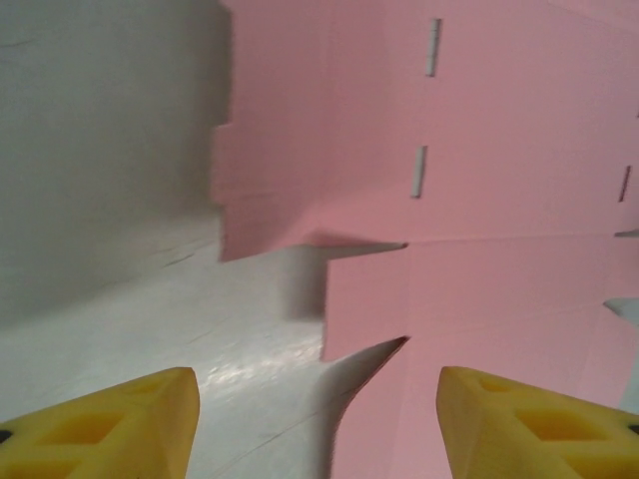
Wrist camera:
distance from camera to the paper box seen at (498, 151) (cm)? 16.8
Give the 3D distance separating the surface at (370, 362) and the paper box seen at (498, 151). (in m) 0.106
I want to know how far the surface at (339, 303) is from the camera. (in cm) 14.9
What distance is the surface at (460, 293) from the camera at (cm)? 17.7
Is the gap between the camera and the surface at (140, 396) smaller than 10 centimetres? Yes.
